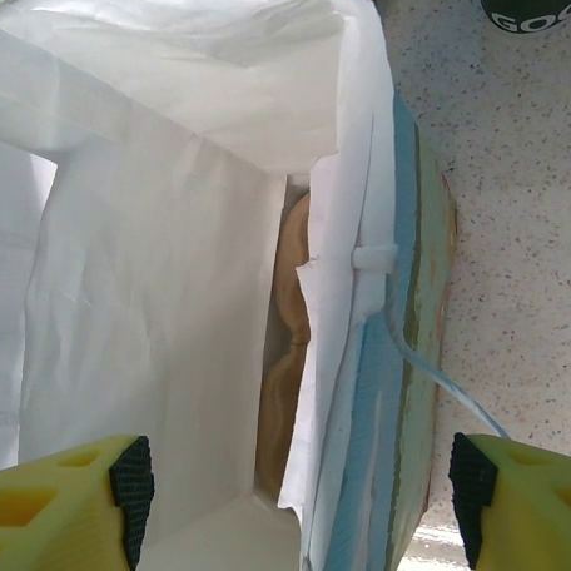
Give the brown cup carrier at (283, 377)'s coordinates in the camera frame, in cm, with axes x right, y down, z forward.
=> (-0.6, 6.9, 33.1)
